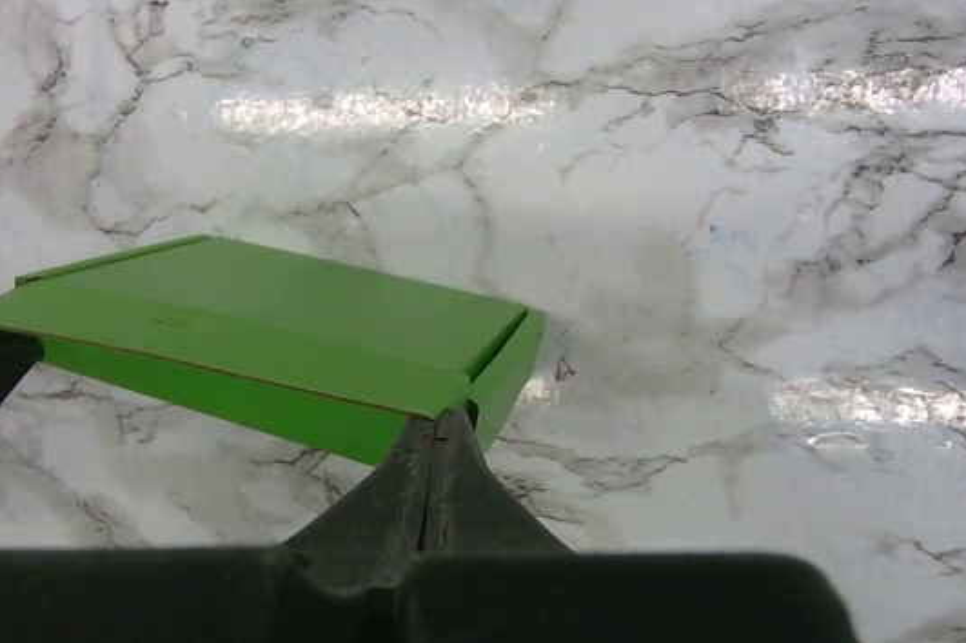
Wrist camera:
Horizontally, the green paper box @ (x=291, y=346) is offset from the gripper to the left.
